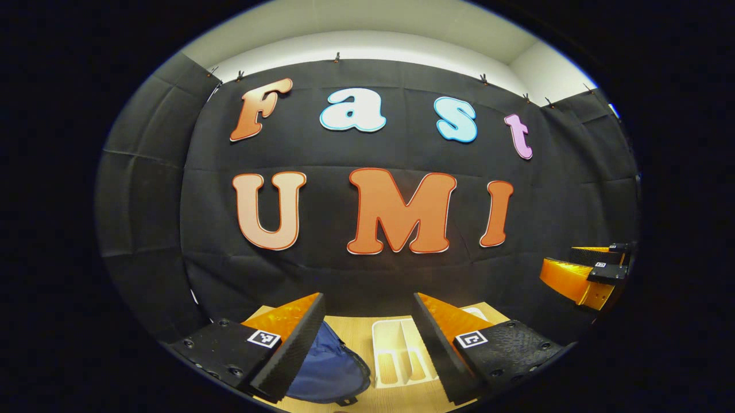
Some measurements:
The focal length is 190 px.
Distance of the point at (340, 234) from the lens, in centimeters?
61.7

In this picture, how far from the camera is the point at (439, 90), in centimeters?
54.7

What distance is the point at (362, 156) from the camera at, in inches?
23.0

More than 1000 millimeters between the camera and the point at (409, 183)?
No.

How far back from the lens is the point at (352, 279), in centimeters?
64.4

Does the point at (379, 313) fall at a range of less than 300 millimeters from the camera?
No.

